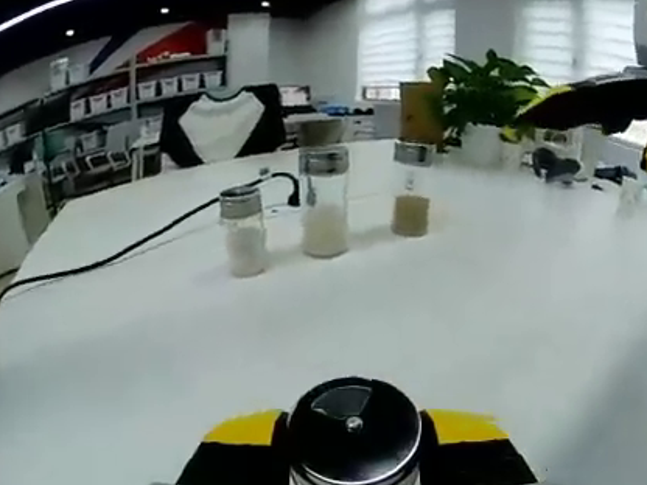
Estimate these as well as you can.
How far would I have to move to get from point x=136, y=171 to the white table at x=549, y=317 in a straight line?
329cm

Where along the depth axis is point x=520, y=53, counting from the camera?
197cm

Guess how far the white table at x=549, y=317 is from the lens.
25cm

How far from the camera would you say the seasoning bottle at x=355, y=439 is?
8cm

